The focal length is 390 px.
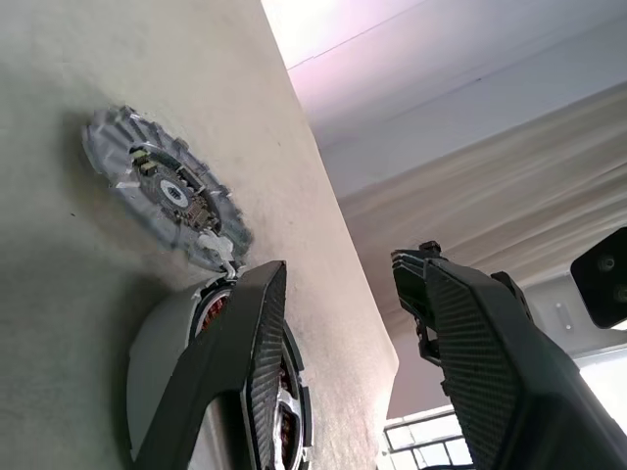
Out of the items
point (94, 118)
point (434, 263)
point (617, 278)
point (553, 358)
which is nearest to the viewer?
point (553, 358)

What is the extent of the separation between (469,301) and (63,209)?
0.447 feet

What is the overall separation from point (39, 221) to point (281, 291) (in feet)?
0.281

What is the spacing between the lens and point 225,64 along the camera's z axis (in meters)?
0.384

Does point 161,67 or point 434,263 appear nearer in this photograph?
point 434,263

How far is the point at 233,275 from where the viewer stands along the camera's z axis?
0.627 ft

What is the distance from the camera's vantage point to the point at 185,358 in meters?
0.067

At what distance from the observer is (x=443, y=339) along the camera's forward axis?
94 millimetres

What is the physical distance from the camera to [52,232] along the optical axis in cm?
12.9

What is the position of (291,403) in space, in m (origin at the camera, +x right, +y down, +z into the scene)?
(-0.011, 0.085, 0.197)

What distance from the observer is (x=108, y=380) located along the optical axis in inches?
5.06

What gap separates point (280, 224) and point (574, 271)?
0.779 ft

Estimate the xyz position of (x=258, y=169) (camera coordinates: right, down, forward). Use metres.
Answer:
(-0.051, -0.064, 0.362)

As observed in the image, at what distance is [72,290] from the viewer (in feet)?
0.423

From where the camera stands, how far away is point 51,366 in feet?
0.369

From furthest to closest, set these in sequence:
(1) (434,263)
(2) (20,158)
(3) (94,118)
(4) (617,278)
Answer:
(4) (617,278), (3) (94,118), (2) (20,158), (1) (434,263)

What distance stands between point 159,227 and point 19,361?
0.217ft

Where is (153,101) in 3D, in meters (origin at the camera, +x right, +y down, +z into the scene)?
(-0.095, -0.082, 0.229)

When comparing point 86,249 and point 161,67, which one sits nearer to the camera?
point 86,249

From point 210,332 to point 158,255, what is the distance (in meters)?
0.120

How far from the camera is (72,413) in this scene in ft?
0.369

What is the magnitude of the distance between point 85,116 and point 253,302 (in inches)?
5.62

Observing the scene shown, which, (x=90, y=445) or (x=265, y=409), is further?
(x=90, y=445)
